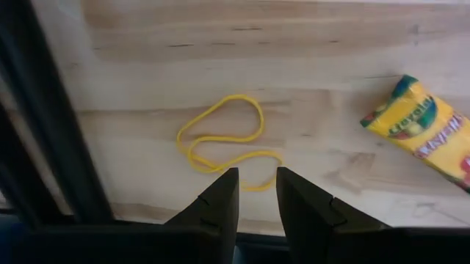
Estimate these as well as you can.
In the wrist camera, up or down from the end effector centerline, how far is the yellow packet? 0.013 m up
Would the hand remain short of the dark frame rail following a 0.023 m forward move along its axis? yep
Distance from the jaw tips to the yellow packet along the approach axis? 0.023 m
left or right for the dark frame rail left
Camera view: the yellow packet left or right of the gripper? right
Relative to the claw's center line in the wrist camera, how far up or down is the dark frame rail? 0.006 m up
